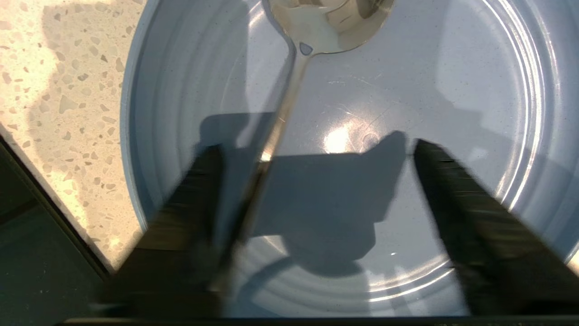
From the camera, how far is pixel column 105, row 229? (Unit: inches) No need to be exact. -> 5in
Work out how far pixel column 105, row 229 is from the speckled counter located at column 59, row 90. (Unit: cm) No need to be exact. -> 6cm
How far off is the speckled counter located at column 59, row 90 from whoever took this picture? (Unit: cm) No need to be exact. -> 12cm
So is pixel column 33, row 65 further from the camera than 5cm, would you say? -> yes
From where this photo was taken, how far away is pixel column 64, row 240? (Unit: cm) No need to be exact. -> 13cm
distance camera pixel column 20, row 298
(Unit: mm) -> 132mm
